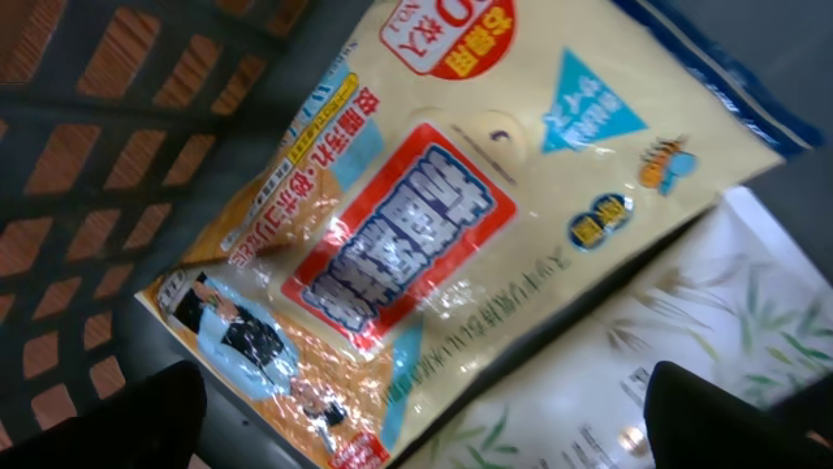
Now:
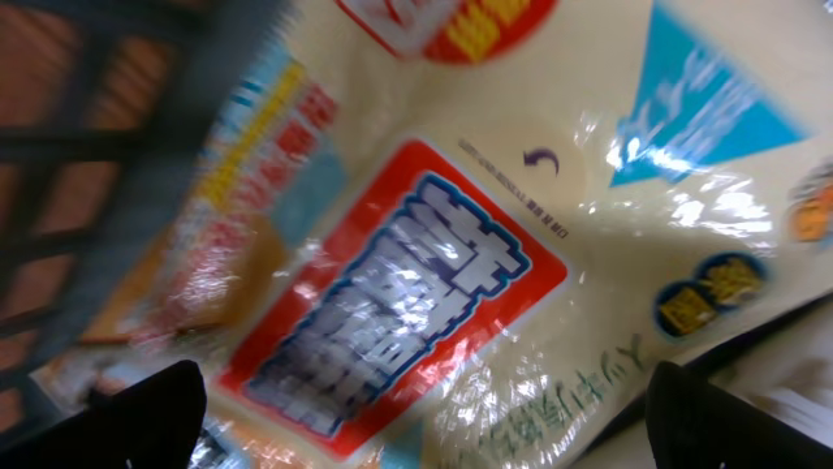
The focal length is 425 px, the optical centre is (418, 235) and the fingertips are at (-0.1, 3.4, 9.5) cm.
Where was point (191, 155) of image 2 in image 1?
[280, 131]
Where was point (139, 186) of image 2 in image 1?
[227, 152]
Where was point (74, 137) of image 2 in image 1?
[200, 117]
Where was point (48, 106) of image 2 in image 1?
[190, 96]
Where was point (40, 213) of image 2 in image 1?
[171, 168]
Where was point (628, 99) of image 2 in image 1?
[548, 102]
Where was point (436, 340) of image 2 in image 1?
[435, 257]
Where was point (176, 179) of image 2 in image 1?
[254, 146]
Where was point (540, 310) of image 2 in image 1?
[500, 234]
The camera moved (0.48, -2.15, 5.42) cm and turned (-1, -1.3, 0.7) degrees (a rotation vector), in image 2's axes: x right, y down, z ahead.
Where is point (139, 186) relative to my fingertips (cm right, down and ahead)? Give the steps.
Match in image 1: (227, 152)
Lens distortion: small
Corrected for the turn = (227, 152) rotated by (1, 1.3, -0.7) degrees = (237, 147)
Parallax in x = 237 - 139 = 98 px
Pixels from centre = 237 - 418 = -181 px
Depth = (focal length * move right - pixels from centre * move ahead) / parallax = (425 * 0.48 - (-181) * 5.42) / 98 = (204 - (-981.02)) / 98 = 1185.02 / 98 = 12.1 cm
Right of the camera = (x - centre x) * depth / focal length = (139 - 418) * 12.1 / 425 = -7.9 cm
Down from the camera = (y - centre y) * depth / focal length = (186 - 235) * 12.1 / 425 = -1.4 cm
From the fingertips = (right, down, depth) - fingertips = (-7.9, -1.4, 12.1) - (-0.1, 3.4, 9.5) = (-7.8, -4.8, 2.6) cm
Is that point where the fingertips would close? no
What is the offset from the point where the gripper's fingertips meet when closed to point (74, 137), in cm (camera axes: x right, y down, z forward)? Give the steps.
Match in image 1: (200, 117)
Lens distortion: small
Corrected for the turn = (200, 117) rotated by (1, 1.3, -0.7) degrees = (210, 113)
Parallax in x = 210 - 74 = 136 px
Pixels from centre = 210 - 418 = -208 px
Depth = (focal length * move right - pixels from centre * move ahead) / parallax = (425 * 0.48 - (-208) * 5.42) / 136 = (204 - (-1127.36)) / 136 = 1331.36 / 136 = 9.8 cm
Right of the camera = (x - centre x) * depth / focal length = (74 - 418) * 9.8 / 425 = -7.9 cm
Down from the camera = (y - centre y) * depth / focal length = (137 - 235) * 9.8 / 425 = -2.3 cm
From the fingertips = (right, down, depth) - fingertips = (-7.9, -2.3, 9.8) - (-0.1, 3.4, 9.5) = (-7.8, -5.7, 0.3) cm
Is that point where the fingertips would close? no
